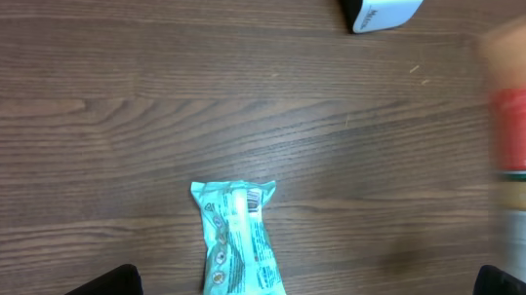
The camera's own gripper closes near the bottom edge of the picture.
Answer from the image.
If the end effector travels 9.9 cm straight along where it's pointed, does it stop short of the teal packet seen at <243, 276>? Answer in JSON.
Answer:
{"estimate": true}
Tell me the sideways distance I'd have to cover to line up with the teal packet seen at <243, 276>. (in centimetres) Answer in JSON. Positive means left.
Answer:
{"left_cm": 5.6}
